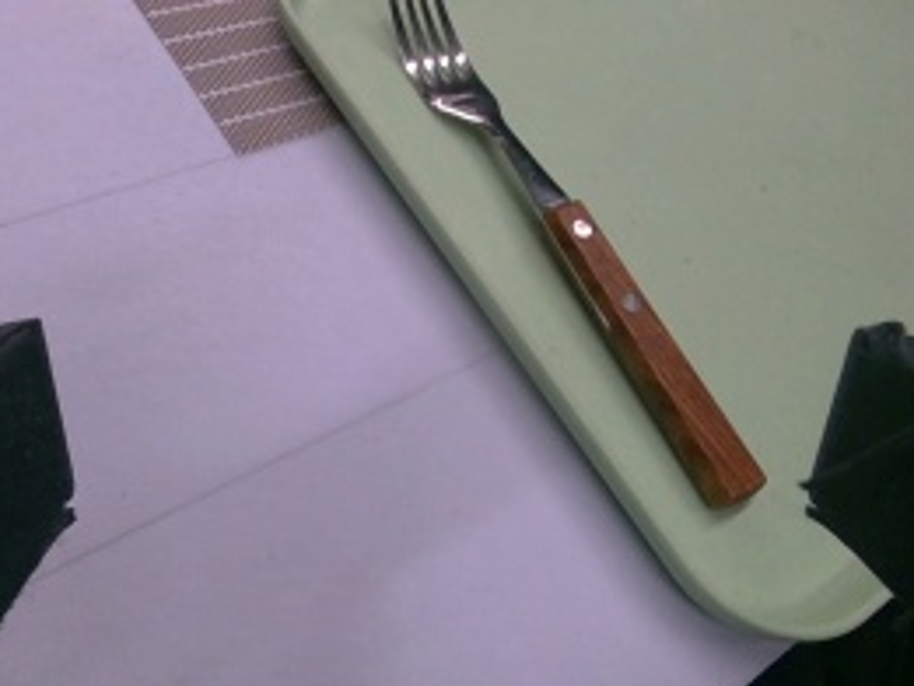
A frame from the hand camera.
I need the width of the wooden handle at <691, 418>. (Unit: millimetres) 16 mm
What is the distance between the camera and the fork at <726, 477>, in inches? 7.9 in
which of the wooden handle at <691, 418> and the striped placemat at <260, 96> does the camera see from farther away The striped placemat
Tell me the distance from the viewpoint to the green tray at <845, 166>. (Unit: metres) 0.282 m
